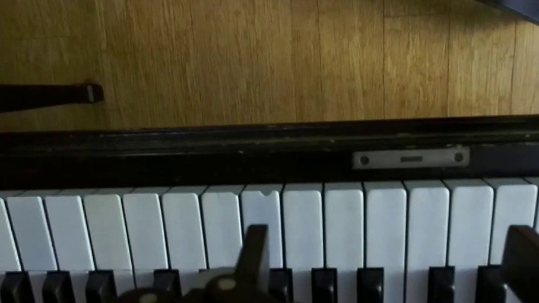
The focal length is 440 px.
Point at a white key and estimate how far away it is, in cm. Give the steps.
Pixel: (429, 192)
Edges: (406, 258), (446, 258)
Span in the image = 446 − 406 = 40 px
True span ≈ 2.2 cm
Depth = focal length × true span ÷ span in the image = 440 × 2.2 ÷ 40 = 24.2 cm
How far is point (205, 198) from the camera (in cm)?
25.0
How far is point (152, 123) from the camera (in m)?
0.995
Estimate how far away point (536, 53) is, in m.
0.911
